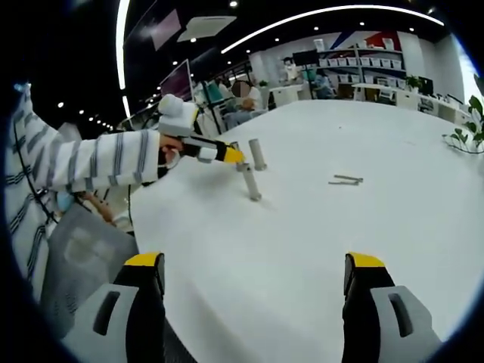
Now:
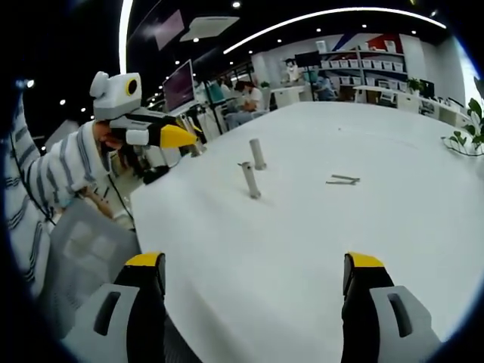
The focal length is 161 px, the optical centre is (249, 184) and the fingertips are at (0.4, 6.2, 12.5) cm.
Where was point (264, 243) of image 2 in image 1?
[265, 247]
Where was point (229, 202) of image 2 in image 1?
[229, 204]
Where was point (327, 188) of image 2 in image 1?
[329, 189]
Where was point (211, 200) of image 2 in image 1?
[210, 202]
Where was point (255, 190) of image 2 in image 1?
[256, 192]
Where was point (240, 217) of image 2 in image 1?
[240, 220]
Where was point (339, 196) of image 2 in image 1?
[340, 197]
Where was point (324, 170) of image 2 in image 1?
[325, 170]
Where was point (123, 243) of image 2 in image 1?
[122, 247]
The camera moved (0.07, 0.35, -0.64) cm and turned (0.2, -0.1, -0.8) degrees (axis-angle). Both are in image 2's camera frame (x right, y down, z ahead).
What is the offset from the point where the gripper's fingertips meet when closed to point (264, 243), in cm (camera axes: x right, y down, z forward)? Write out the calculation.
Match in image 1: (265, 247)
Lens distortion: small
Without the rotation = (265, 247) rotated by (-0.2, 0.1, 0.8) degrees = (264, 248)
Parallax in y = 248 - 243 = 5 px, too small to triangulate
Depth by eye ≈ 19.0 cm
Right of the camera ≈ 1.8 cm
Down from the camera ≈ 7.2 cm
From the fingertips = (right, down, depth) - fingertips = (1.8, 7.2, 19.0) - (0.4, 6.2, 12.5) = (1.4, 1.0, 6.5) cm
If I closed now, would that point be between the fingertips? no
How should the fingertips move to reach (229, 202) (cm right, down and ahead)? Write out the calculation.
Match in image 1: (229, 204)
Lens distortion: small
Without the rotation = (229, 204) rotated by (-0.2, 0.1, 0.8) degrees = (229, 204)
Parallax in y = 204 - 202 = 2 px, too small to triangulate
Depth by eye ≈ 27.8 cm
Right of the camera = (x - centre x) · depth / focal length = (229 - 249) · 27.8 / 161 = -3.5 cm
Down from the camera = (y - centre y) · depth / focal length = (202 - 184) · 27.8 / 161 = 3.1 cm
From the fingertips = (right, down, depth) - fingertips = (-3.5, 3.1, 27.8) - (0.4, 6.2, 12.5) = (-3.9, -3.1, 15.3) cm
If I closed now, would that point be between the fingertips? no
